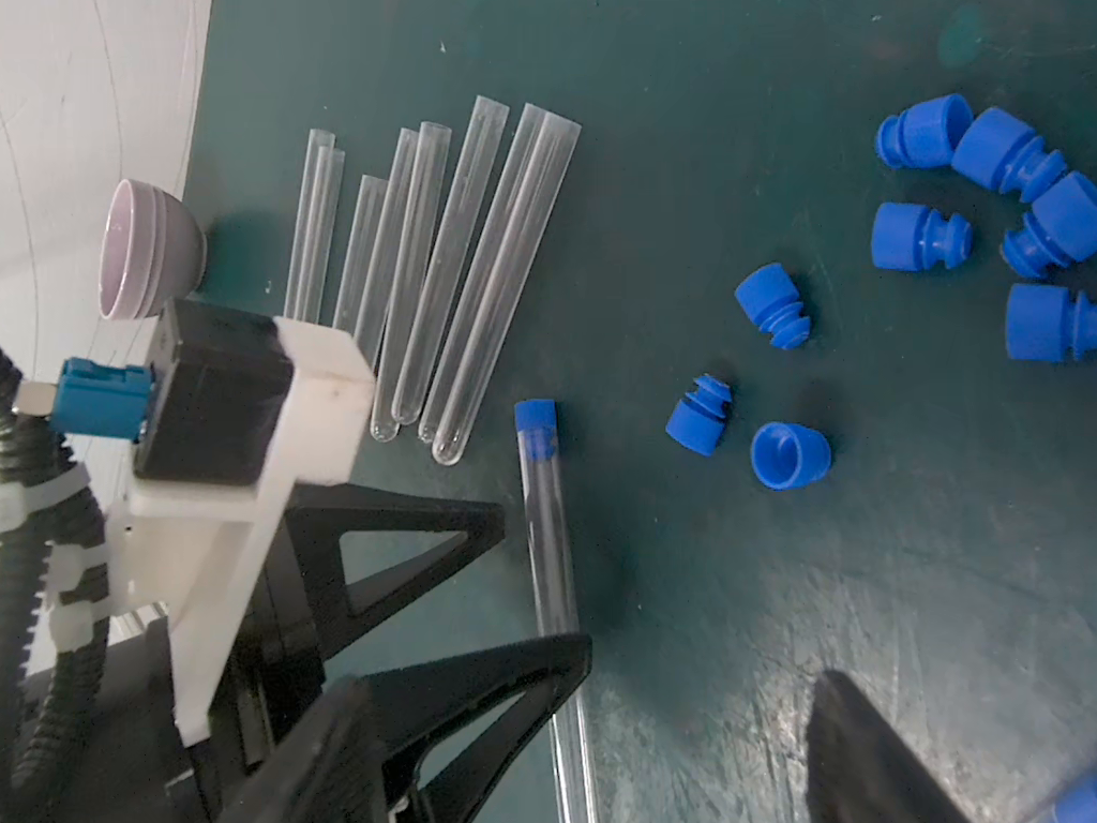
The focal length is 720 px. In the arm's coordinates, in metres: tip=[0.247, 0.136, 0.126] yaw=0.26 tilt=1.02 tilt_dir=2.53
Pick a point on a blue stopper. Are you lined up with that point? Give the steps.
Blue stopper: at (920, 241)
Spot straight below the gripper: (937, 626)
Error right in the image ≈ 0.011 m, after correcting for the viewing angle (in raw pixels, the point is left of the landing spot)
Error up in the image ≈ 0.086 m
Image right, in the arm's axes = (cos(yaw), sin(yaw)) = (cos(0.26), sin(0.26)) = (0.966, 0.257)
Image up, in the arm's axes = (-sin(yaw), cos(yaw)) = (-0.257, 0.966)
Move = error right × image right + error up × image up = 0.011 × (0.966, 0.257) + 0.086 × (-0.257, 0.966) = (-0.011, 0.086) m
Goal = tip + move = (0.247, 0.136) + (-0.011, 0.086) = (0.236, 0.222) m
Distance to move = √((-0.011)² + 0.086²) = 0.087 m
Lined up (within 0.02 m)? 0.087 ≥ 0.02, so no
